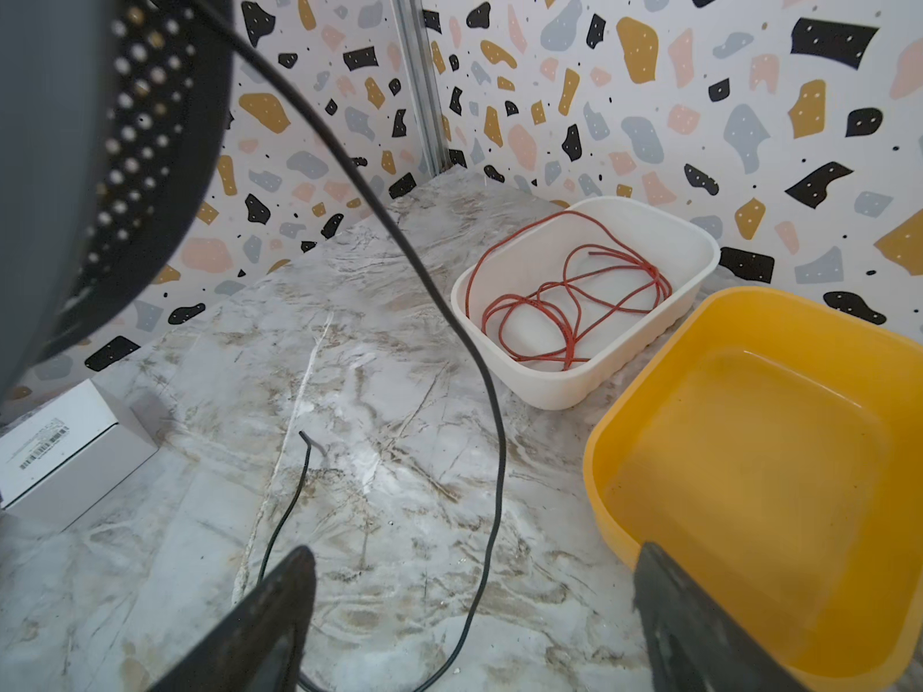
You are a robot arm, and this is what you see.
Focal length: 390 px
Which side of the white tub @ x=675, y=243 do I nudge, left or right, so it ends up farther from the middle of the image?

Left

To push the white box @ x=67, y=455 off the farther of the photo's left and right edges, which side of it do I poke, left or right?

Left

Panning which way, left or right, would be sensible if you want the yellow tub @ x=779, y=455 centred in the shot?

Right

